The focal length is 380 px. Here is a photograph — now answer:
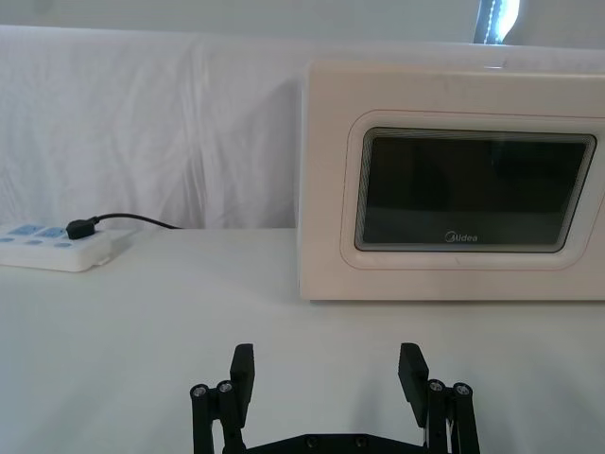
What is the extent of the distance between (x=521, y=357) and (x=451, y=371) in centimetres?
7.7

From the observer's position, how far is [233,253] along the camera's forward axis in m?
0.543

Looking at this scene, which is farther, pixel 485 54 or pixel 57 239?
pixel 485 54

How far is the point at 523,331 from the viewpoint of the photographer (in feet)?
1.272

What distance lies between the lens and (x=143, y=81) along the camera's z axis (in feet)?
1.960

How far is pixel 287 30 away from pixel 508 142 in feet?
2.009

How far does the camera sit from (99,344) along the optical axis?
1.153ft

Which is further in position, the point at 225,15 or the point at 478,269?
the point at 225,15

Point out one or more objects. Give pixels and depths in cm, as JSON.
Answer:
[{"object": "power strip", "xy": [58, 245], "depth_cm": 47.6}]

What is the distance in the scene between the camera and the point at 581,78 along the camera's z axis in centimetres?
33.5

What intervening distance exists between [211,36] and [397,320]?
513 mm

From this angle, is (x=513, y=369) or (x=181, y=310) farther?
(x=181, y=310)

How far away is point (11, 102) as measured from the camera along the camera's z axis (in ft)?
1.945

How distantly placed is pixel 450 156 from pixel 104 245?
0.449m

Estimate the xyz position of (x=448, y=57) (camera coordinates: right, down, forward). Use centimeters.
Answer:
(24.3, -29.0, 63.4)

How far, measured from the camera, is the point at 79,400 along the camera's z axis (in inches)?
11.43

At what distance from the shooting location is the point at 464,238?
40.2 centimetres

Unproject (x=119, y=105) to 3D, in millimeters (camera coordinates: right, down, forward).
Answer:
(-303, -199, 607)
